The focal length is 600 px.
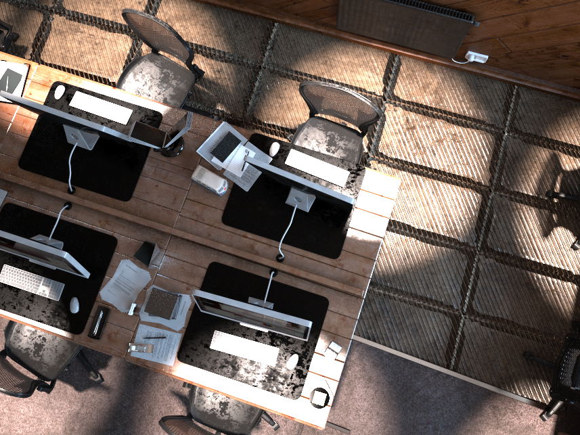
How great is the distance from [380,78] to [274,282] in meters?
2.11

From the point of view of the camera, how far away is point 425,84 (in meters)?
5.03

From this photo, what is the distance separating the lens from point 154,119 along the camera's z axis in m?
4.26

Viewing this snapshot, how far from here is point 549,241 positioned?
15.6ft

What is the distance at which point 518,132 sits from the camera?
16.2 ft

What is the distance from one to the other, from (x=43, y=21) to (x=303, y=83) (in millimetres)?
2704

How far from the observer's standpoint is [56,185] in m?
4.20

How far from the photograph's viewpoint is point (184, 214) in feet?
13.6

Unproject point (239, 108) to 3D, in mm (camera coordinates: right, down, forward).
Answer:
(-421, -918, 5041)

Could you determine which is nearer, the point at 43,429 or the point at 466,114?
the point at 43,429

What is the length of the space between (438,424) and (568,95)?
2856mm

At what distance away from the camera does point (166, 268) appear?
13.3ft

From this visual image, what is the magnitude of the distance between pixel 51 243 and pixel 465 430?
3258 millimetres

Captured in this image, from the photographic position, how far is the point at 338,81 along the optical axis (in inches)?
199

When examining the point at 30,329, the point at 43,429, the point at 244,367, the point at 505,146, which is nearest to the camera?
the point at 244,367

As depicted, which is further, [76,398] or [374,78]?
[374,78]

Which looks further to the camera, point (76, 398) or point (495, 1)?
point (76, 398)

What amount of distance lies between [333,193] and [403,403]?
1.94 m

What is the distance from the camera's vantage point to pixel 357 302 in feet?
13.1

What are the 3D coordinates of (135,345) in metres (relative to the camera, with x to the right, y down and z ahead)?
(-1.01, 0.83, 3.97)

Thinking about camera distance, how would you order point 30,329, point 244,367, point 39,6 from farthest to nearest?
1. point 39,6
2. point 30,329
3. point 244,367

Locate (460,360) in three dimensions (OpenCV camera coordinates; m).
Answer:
(1.31, 1.10, 4.61)

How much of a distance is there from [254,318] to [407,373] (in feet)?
5.20
